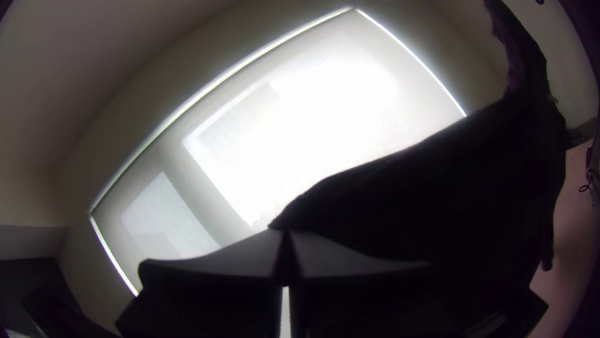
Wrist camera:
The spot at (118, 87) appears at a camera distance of 0.726 m.
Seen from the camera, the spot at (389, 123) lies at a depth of 0.851 m.
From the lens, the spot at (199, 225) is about 0.758 m away.
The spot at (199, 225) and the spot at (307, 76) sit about 0.759 m from each other.
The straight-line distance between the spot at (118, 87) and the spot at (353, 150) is 1.100 m.
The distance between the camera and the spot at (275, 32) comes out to 0.883 m.
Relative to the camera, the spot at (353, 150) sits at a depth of 0.824 m.
